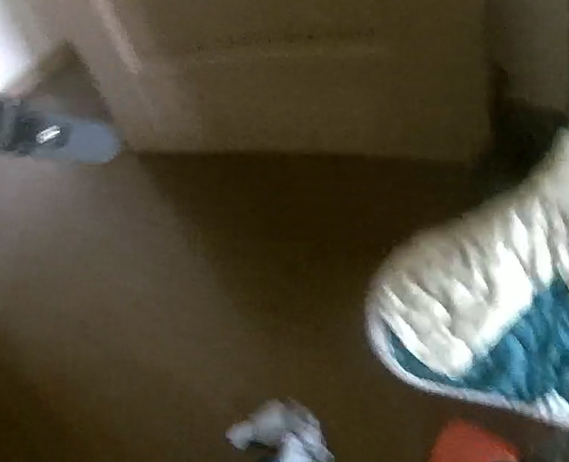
How far off is the spot at pixel 311,330 from whoever took this picture in millimetres? Reply in plain English.
Roughly 694 mm from the viewpoint.
Seen from the camera, which is farther off, the spot at pixel 287,308 or the spot at pixel 115,10? Reply in plain English.
The more distant is the spot at pixel 115,10.
distance from camera to the spot at pixel 210,209 in millimetres? Reply in plain English.
Maybe 954 mm.
Looking at this photo, is the spot at pixel 274,248 or the spot at pixel 211,373 farther from where the picture was taken? Reply in plain English.
The spot at pixel 274,248 lies farther out.
Measure the straight-line distance from the spot at pixel 311,330 to the spot at pixel 364,346. (in millimetres) Reply in plain English.
It's about 78 mm.
Guess how far the spot at pixel 364,346 is from the lens. (in millimetres) Reply in plain English.
Roughly 649 mm from the viewpoint.
